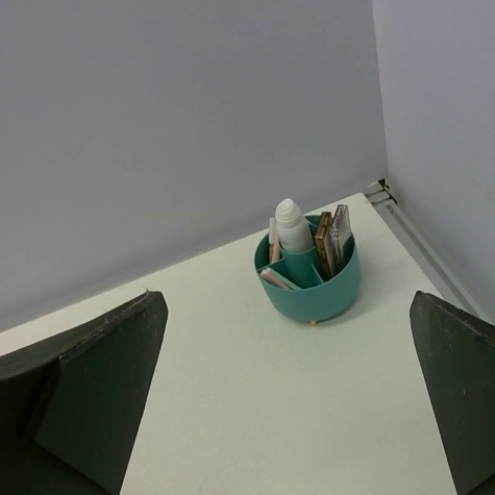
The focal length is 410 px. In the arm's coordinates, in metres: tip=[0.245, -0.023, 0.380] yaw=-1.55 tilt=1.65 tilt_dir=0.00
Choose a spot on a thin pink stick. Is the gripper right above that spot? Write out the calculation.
Thin pink stick: pixel (273, 239)
Spot straight below the gripper: below the image
Offset right in the image ≈ -0.089 m
Offset up in the image ≈ 0.329 m
Image right, in the arm's axes = (cos(yaw), sin(yaw)) = (cos(-1.55), sin(-1.55)) = (0.021, -1.000)
Image up, in the arm's axes = (-sin(yaw), cos(yaw)) = (1.000, 0.021)
Move = offset right × image right + offset up × image up = -0.089 × (0.021, -1.000) + 0.329 × (1.000, 0.021) = (0.327, 0.096) m
Target = tip + move = (0.245, -0.023) + (0.327, 0.096) = (0.572, 0.073) m
Distance to move = √(0.327² + 0.096²) = 0.341 m
Lined up (within 0.02 m)? 0.341 ≥ 0.02, so no
